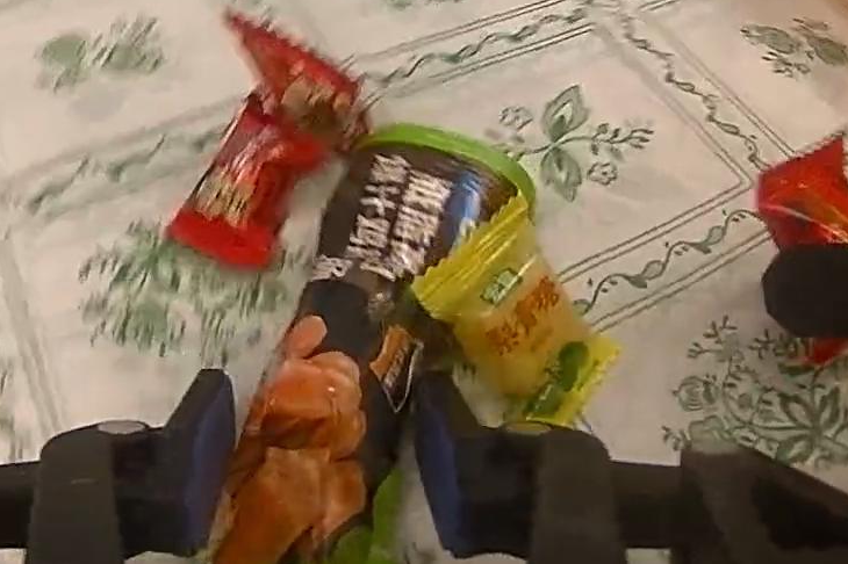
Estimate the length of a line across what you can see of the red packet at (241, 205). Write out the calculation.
Physical span ≈ 3.4 cm
Edge pixels: (211, 255), (290, 128)
Apparent span = √((290 − 211)² + (255 − 128)²) = 150 px
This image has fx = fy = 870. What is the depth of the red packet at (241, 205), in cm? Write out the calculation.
Depth = focal length × physical span ÷ apparent span = 870 × 3.4 ÷ 150 = 19.7 cm
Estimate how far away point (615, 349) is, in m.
0.18
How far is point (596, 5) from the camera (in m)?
0.26
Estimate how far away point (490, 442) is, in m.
0.10
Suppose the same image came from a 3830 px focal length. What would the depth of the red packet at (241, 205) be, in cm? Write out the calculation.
Depth = focal length × physical span ÷ apparent span = 3830 × 3.4 ÷ 150 = 86.8 cm
